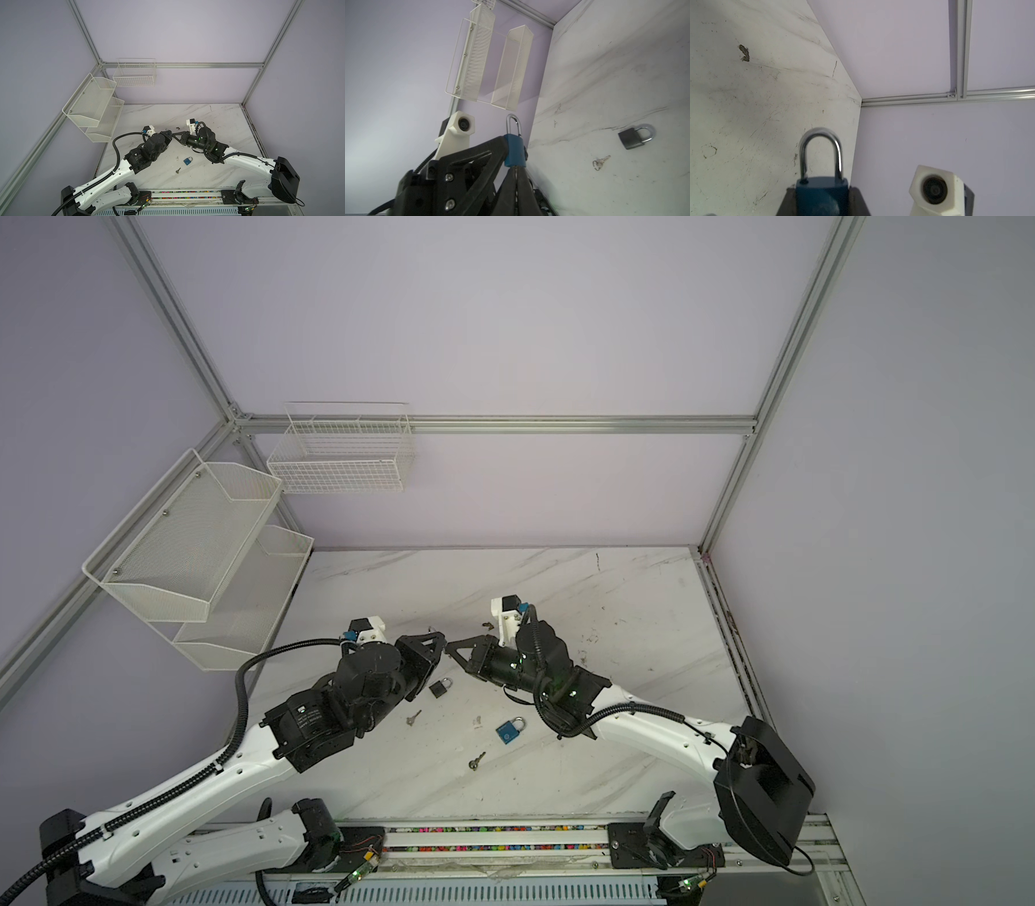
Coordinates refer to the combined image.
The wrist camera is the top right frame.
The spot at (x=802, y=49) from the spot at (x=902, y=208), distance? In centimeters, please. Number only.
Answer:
59.8
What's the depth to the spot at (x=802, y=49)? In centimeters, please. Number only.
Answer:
50.2
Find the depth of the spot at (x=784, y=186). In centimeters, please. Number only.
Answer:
42.3
